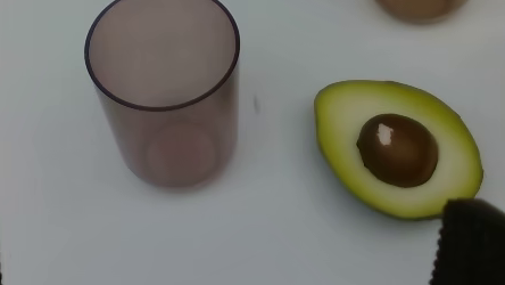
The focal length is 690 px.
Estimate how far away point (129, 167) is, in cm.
38.9
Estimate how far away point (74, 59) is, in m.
0.438
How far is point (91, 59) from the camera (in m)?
0.318
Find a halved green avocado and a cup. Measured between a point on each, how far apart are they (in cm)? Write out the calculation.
Halved green avocado: pixel (399, 147), depth ≈ 34.0 cm
Cup: pixel (162, 47), depth ≈ 37.3 cm
Offset in the image plane ≈ 12.8 cm
Depth offset = 37.3 − 34.0 = 3.3 cm
Total distance = √(offset in the image plane² + depth offset²) = √(12.8² + 3.3²) = 13.2 cm
